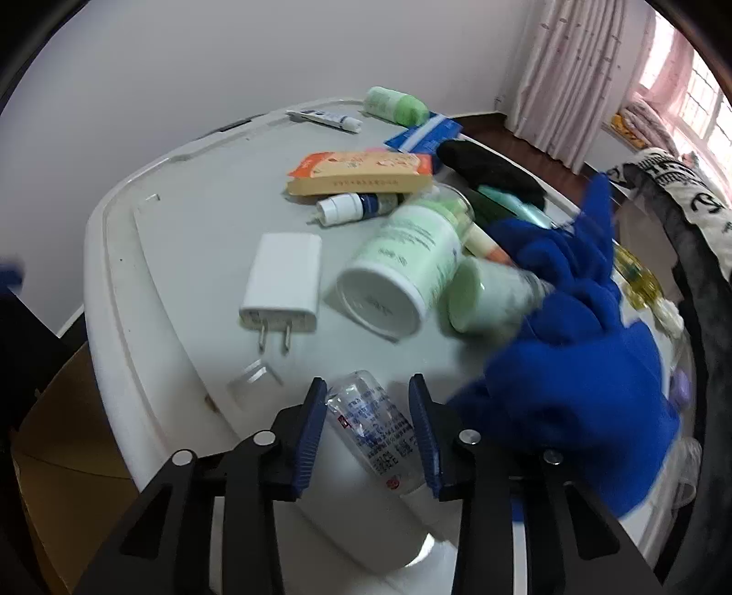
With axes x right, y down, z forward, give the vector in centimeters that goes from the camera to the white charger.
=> -4.1, -1.6, 13.2
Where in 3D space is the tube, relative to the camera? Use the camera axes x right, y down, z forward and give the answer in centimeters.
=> -5.4, -24.3, 28.0
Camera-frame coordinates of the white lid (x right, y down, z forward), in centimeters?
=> -13.1, -4.3, 16.4
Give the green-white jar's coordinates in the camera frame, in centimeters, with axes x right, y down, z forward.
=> 1.4, -2.0, 11.6
